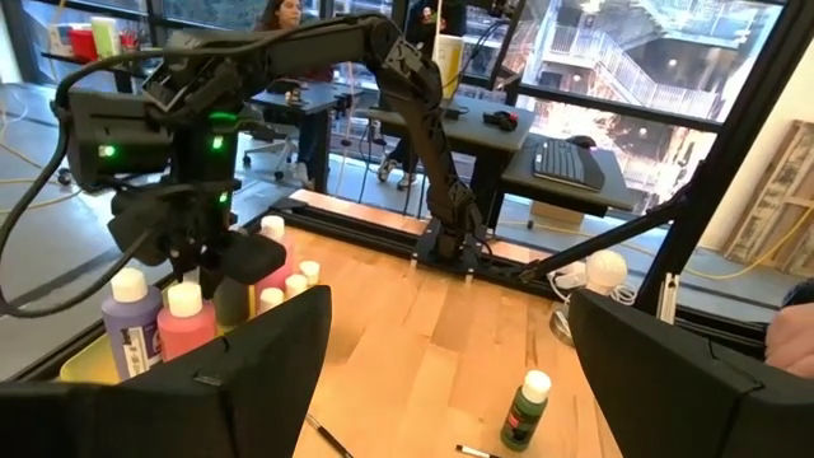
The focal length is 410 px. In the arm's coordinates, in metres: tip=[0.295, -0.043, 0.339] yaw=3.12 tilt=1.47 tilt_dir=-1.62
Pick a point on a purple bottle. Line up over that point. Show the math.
Purple bottle: at (131, 309)
Where the gripper would land: below the image
Error right in the image ≈ -0.233 m
Error up in the image ≈ 0.220 m
Image right, in the arm's axes = (cos(yaw), sin(yaw)) = (cos(3.12), sin(3.12)) = (-1.000, 0.022)
Image up, in the arm's axes = (-sin(yaw), cos(yaw)) = (-0.022, -1.000)
Move = error right · image right + error up · image up = -0.233 · (-1.000, 0.022) + 0.220 · (-0.022, -1.000) = (0.228, -0.225) m
New position = tip + move = (0.295, -0.043) + (0.228, -0.225) = (0.523, -0.268) m
Distance to move = √(0.228² + (-0.225)²) = 0.320 m
Lined up to begin with (within 0.02 m)? 0.320 ≥ 0.02, so no
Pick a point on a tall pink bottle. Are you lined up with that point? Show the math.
Tall pink bottle: at (187, 328)
Where the gripper would land: below the image
Error right in the image ≈ -0.174 m
Error up in the image ≈ 0.206 m
Image right, in the arm's axes = (cos(yaw), sin(yaw)) = (cos(3.12), sin(3.12)) = (-1.000, 0.022)
Image up, in the arm's axes = (-sin(yaw), cos(yaw)) = (-0.022, -1.000)
Move = error right · image right + error up · image up = -0.174 · (-1.000, 0.022) + 0.206 · (-0.022, -1.000) = (0.169, -0.210) m
New position = tip + move = (0.295, -0.043) + (0.169, -0.210) = (0.464, -0.253) m
Distance to move = √(0.169² + (-0.210)²) = 0.270 m
Lined up (within 0.02 m)? 0.270 ≥ 0.02, so no
